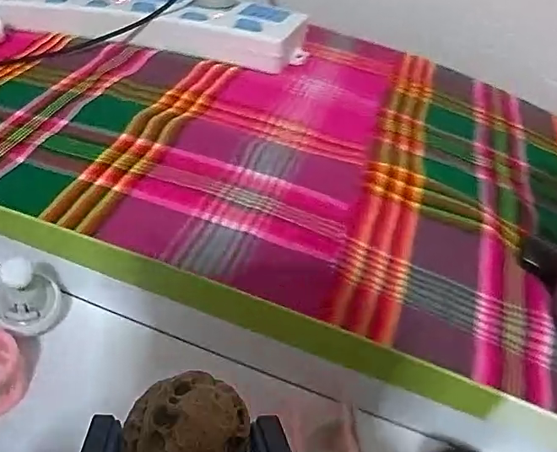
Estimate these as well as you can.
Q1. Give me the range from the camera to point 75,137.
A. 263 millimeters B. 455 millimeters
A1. A

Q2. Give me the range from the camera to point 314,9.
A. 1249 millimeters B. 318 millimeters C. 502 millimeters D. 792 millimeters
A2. C

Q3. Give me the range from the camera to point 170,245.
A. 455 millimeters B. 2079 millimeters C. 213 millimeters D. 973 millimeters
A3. C

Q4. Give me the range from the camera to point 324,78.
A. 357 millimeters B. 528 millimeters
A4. A

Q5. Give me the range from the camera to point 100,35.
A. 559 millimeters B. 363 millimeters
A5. B

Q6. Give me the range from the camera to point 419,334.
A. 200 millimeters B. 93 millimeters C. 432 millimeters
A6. A

